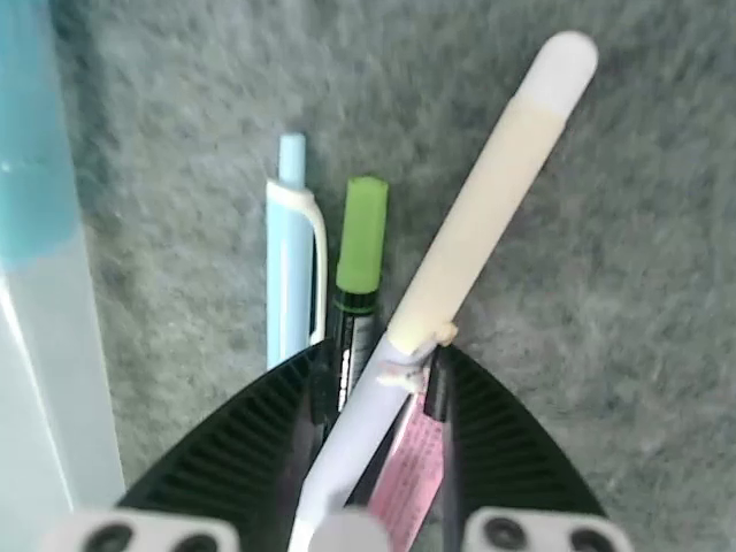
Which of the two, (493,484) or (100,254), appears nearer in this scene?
(493,484)

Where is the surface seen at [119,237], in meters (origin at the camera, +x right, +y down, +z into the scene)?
(-0.063, -0.009, 0.126)

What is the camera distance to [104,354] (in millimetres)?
140

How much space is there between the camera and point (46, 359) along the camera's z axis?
0.14 meters

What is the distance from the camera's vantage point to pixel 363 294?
125mm

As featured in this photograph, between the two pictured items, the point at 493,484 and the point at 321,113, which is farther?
the point at 321,113

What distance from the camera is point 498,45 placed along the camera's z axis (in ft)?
0.34

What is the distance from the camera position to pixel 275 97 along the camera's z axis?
0.11m

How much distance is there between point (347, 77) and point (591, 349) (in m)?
0.09

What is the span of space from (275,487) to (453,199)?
71 millimetres

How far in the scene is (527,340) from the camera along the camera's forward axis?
0.436 ft

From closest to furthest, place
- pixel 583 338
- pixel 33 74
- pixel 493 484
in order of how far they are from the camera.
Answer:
pixel 493 484 → pixel 33 74 → pixel 583 338

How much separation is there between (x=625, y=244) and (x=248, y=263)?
3.53 inches

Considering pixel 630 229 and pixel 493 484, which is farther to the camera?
pixel 630 229

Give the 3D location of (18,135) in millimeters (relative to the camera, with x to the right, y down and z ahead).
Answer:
(-78, -31, 113)

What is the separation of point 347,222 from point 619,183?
61 mm

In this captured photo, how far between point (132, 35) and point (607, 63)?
97 mm

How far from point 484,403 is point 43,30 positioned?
0.12 metres

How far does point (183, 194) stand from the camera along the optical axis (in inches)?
4.75

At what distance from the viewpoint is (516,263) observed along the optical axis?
12.4 centimetres

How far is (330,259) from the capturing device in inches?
5.02

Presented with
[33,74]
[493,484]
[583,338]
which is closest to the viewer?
[493,484]

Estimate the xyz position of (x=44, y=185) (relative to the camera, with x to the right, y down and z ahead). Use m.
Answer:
(-0.077, -0.021, 0.119)
